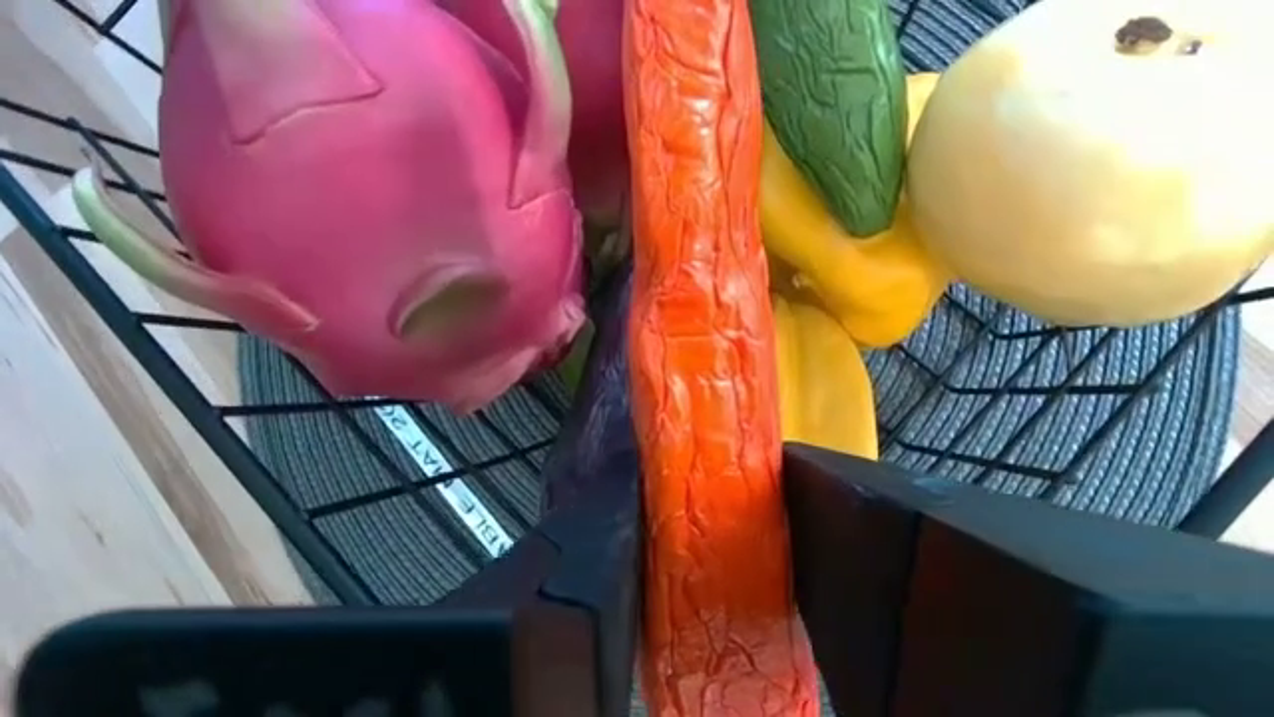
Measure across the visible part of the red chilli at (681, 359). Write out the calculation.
Real size: about 2.1 cm
Opposite edges: (629, 362), (776, 356)
Apparent size = sqrt((776 - 629)^2 + (362 - 356)^2) = 147 px
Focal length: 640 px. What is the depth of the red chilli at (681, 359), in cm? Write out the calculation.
Distance from the camera = focal length * real size / apparent size = 640 * 2.1 / 147 = 9.1 cm
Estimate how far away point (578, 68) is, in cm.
16.7
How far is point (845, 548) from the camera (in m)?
0.07
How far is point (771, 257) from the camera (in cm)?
18.3
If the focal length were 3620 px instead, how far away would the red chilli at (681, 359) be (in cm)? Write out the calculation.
Distance from the camera = focal length * real size / apparent size = 3620 * 2.1 / 147 = 51.7 cm
